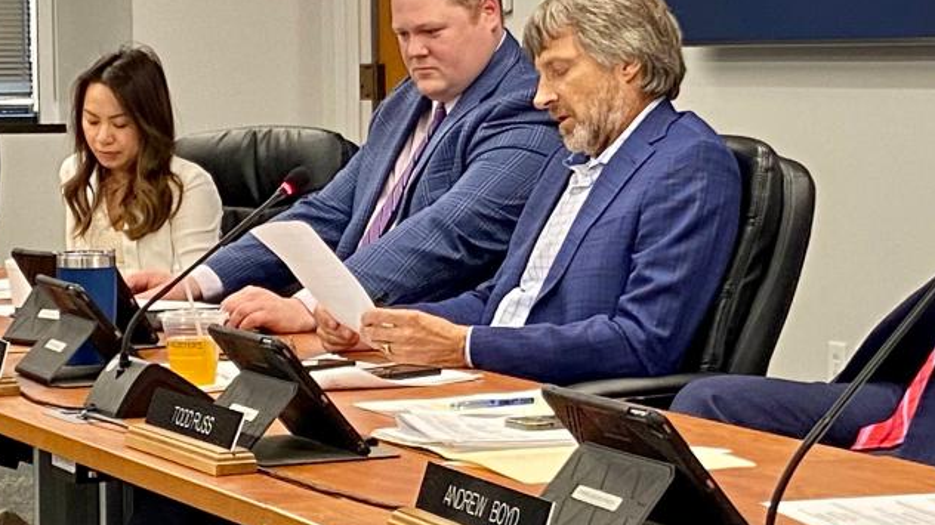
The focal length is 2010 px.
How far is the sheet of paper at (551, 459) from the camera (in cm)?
197.9
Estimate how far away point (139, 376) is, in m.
2.32
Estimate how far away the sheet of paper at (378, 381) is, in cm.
256.1
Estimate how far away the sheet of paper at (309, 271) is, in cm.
282.4
